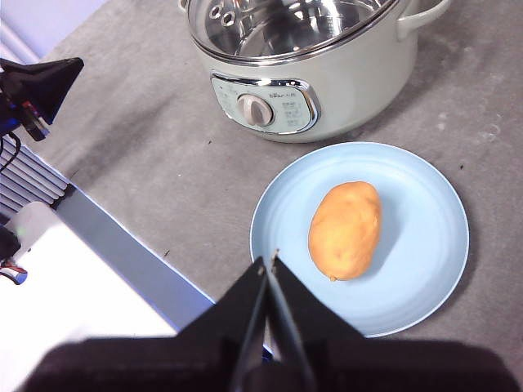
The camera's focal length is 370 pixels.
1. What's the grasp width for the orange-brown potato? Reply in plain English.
The orange-brown potato measures 6.1cm across.
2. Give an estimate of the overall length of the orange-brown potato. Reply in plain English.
The span of the orange-brown potato along its longest direction is 8.6cm.
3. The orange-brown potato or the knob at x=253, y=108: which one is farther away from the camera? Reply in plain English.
Between the orange-brown potato and the knob at x=253, y=108, the more distant from the lens is the knob.
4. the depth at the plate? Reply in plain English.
From where the picture was taken, the plate is about 33.4cm away.
